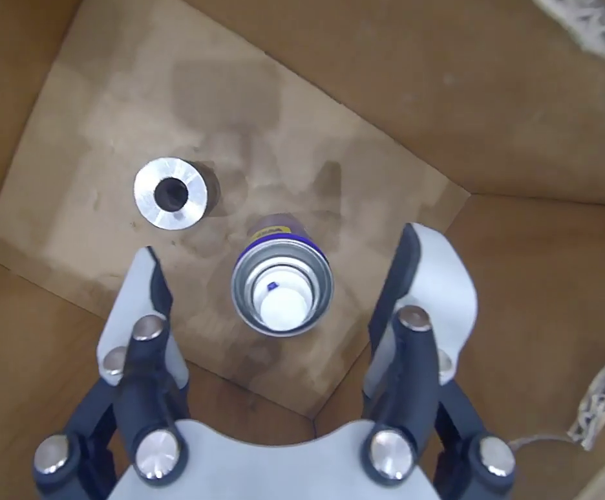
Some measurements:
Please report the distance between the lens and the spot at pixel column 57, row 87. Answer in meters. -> 0.18
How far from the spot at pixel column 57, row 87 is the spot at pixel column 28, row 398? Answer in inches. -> 7
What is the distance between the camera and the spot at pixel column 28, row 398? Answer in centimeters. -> 15
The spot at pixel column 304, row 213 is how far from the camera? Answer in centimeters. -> 22
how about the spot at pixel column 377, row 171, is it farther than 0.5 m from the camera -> no
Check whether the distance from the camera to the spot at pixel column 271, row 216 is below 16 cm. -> no
